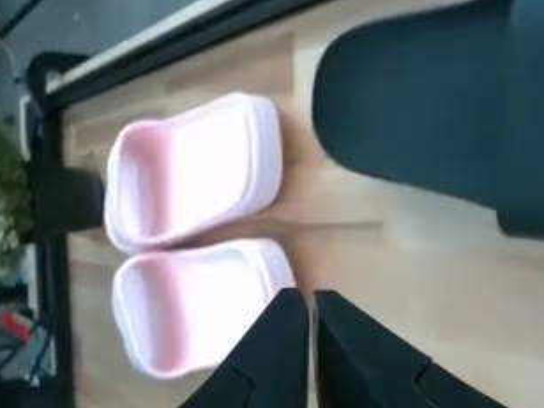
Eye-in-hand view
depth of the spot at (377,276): 315 mm
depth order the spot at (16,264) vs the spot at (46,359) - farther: the spot at (46,359)
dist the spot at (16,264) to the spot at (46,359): 239 mm
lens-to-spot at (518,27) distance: 181 mm
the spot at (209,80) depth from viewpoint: 438 mm
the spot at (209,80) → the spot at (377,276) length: 210 mm
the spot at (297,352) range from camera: 78 mm
